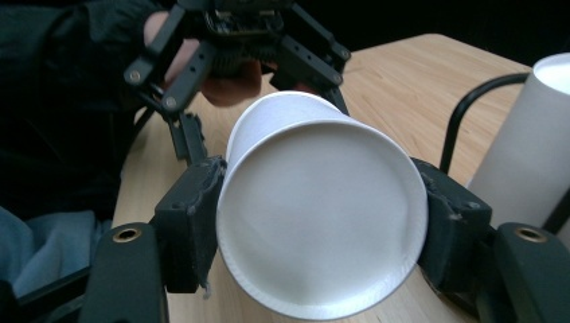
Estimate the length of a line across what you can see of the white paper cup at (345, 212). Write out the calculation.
Real size ≈ 5.3 cm
Edges: (220, 192), (424, 225)
Size in pixels = √((424 − 220)² + (225 − 192)²) = 207 px
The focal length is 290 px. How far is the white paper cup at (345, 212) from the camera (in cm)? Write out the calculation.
Depth = focal length × real size / size in pixels = 290 × 5.3 / 207 = 7.4 cm
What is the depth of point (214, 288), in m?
0.236
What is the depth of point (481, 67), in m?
0.452
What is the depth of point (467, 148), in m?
0.319
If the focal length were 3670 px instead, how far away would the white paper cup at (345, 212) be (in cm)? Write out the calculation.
Depth = focal length × real size / size in pixels = 3670 × 5.3 / 207 = 94.0 cm
